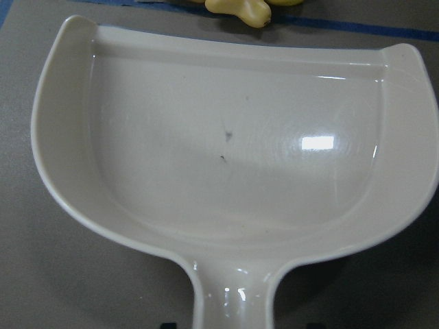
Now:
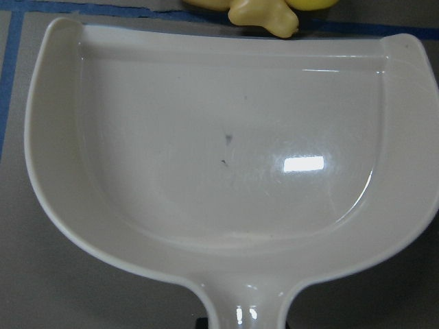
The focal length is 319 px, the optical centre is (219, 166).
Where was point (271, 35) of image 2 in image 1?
[246, 26]
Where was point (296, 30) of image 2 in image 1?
[268, 20]
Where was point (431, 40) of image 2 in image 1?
[401, 37]
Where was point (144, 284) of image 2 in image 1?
[90, 257]
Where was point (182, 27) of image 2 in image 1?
[163, 15]
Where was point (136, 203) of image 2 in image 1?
[92, 166]
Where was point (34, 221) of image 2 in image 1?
out of view
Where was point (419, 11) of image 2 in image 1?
[388, 14]
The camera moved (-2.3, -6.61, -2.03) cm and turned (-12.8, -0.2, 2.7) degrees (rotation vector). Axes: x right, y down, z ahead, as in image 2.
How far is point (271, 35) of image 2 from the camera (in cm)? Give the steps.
In image 1: (246, 26)
Lens distortion: small
Without the rotation = (246, 26) rotated by (12.8, 0.2, -2.7) degrees = (242, -71)
Disparity in y = -71 - 35 = -106 px
Pixels from centre = -71 - 166 = -237 px
Depth = (focal length * move down - pixels from centre * move ahead) / disparity = (319 * (-6.61) - (-237) * (-2.03)) / (-106) = (-2108.59 - 481.11) / (-106) = -2589.7 / (-106) = 24.4 cm
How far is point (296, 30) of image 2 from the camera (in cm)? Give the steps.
In image 1: (268, 20)
Lens distortion: small
Without the rotation = (268, 20) rotated by (12.8, 0.2, -2.7) degrees = (267, -81)
Disparity in y = -81 - 30 = -111 px
Pixels from centre = -81 - 166 = -247 px
Depth = (focal length * move down - pixels from centre * move ahead) / disparity = (319 * (-6.61) - (-247) * (-2.03)) / (-111) = (-2108.59 - 501.41) / (-111) = -2610 / (-111) = 23.5 cm
